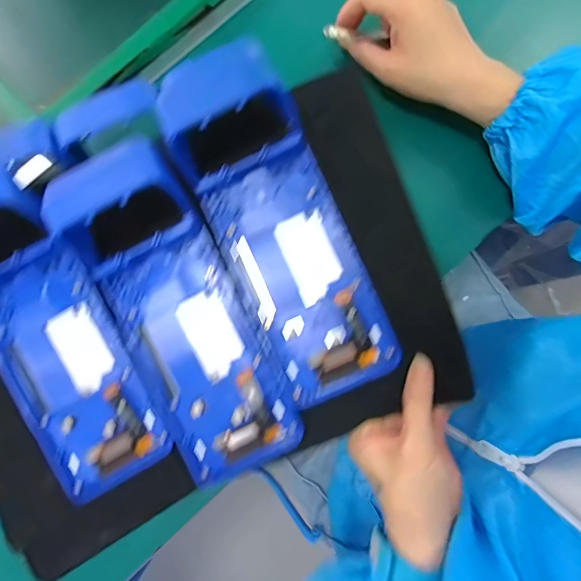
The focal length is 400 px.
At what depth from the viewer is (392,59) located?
1.004ft

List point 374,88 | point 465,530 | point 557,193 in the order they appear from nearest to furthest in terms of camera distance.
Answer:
point 465,530, point 557,193, point 374,88

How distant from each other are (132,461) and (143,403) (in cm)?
4.2

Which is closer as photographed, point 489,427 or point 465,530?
point 465,530

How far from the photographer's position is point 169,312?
28.2cm

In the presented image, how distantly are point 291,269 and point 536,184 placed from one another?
7.94 inches

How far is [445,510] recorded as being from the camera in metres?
0.240

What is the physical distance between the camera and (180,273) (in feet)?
0.925

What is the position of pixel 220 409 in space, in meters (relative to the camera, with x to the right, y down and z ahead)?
(-0.048, 0.082, 0.274)

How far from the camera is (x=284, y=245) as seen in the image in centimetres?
27.7

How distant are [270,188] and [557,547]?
261 millimetres

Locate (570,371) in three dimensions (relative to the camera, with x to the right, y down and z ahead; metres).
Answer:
(0.174, 0.050, 0.247)

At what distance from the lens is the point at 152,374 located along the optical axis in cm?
27.6

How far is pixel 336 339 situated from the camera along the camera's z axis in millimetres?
269

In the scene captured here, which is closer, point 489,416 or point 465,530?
point 465,530

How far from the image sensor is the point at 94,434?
27.5 cm

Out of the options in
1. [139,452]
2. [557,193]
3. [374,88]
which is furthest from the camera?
[374,88]

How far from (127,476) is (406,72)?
1.187 ft

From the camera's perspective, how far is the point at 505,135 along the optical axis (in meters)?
0.298

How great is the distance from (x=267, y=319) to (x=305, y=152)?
0.117m

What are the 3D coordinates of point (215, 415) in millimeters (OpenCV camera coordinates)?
(-51, 86, 273)

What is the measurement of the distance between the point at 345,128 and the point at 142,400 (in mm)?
237
